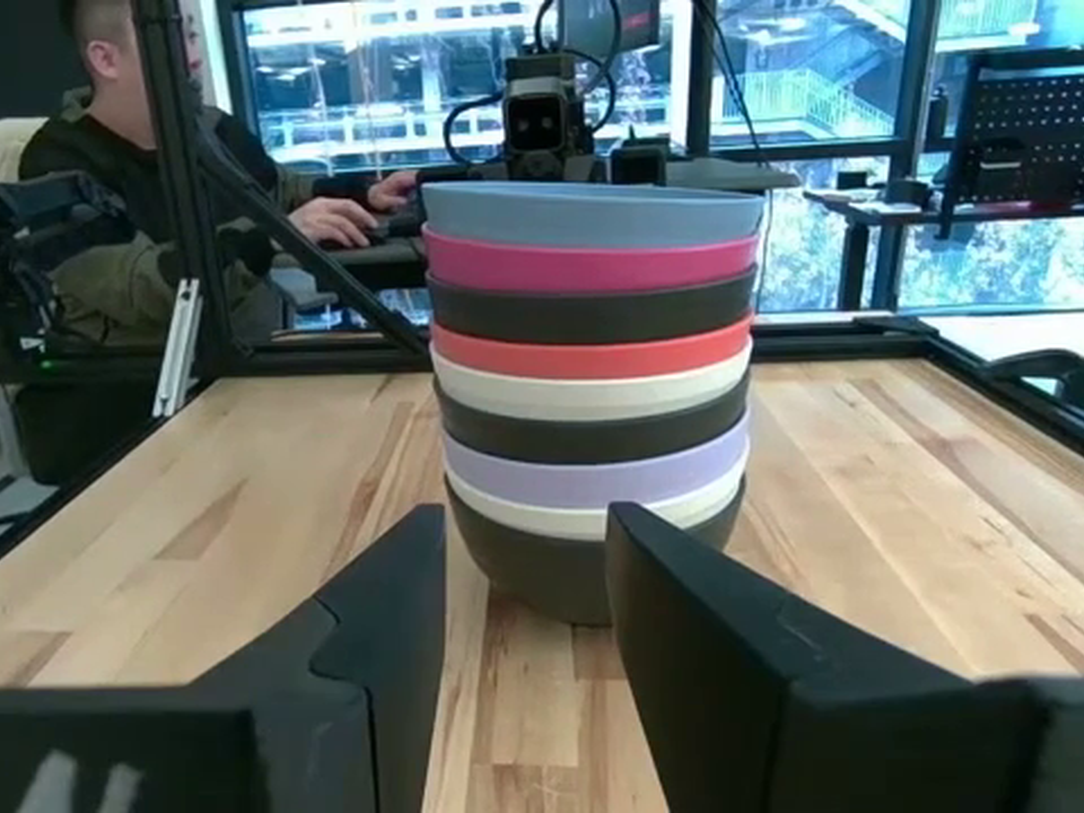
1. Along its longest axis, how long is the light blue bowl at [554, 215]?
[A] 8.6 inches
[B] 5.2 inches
[B]
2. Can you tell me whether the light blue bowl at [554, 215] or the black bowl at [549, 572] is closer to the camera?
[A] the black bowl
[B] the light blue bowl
[B]
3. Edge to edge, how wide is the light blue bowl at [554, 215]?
0.9 inches
